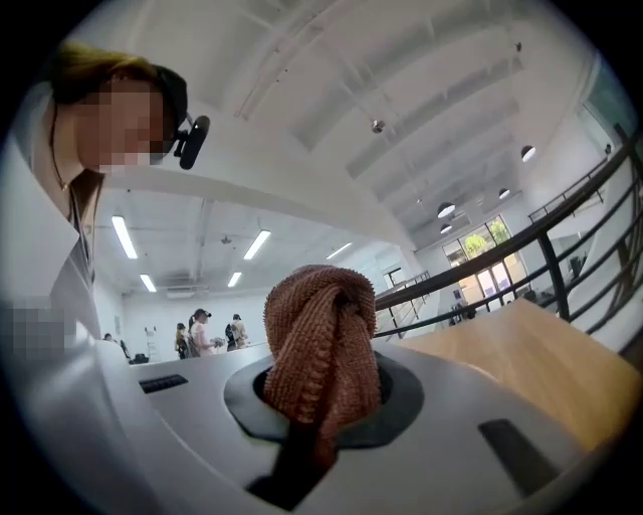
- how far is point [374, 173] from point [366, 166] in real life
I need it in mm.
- About 401 mm, straight-line.
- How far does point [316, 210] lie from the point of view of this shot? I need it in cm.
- 186.9 cm.
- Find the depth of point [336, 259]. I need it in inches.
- Approximately 277.0 in.
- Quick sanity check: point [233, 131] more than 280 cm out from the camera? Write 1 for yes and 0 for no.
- 0
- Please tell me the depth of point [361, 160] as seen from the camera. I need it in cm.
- The camera is 312.3 cm from point [361, 160].
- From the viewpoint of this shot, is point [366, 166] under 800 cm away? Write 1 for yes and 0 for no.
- 1
